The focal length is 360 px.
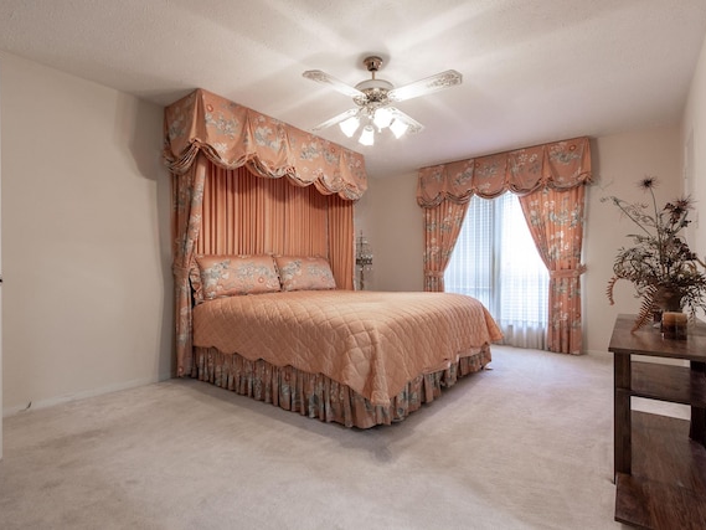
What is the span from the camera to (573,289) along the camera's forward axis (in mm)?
3877

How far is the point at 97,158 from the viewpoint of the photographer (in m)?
2.72

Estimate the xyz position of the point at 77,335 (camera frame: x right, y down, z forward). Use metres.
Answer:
(-2.00, 0.51, 2.61)

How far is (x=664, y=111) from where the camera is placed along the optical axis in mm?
3190

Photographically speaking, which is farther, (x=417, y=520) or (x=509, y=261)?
(x=509, y=261)

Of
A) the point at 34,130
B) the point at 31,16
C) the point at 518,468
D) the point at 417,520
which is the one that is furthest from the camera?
the point at 34,130

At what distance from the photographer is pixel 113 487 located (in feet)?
5.10

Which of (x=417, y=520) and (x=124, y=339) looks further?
(x=124, y=339)

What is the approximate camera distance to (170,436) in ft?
6.67

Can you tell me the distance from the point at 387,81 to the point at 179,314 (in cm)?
250

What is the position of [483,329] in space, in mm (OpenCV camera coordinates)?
(1161, 573, 3205)

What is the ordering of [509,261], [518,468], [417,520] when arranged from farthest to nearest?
[509,261]
[518,468]
[417,520]

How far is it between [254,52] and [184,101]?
0.99 metres

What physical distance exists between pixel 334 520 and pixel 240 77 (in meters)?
2.81

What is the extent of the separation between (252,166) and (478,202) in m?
2.82

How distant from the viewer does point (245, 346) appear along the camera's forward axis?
2.61 metres

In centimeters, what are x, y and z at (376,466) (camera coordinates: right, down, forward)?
(11, 96, 173)

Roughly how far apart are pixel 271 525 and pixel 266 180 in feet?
11.0

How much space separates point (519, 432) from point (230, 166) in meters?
2.88

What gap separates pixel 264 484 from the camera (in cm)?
158

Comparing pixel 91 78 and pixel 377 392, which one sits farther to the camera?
pixel 91 78

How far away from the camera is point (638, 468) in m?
1.53

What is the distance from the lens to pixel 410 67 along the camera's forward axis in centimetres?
252
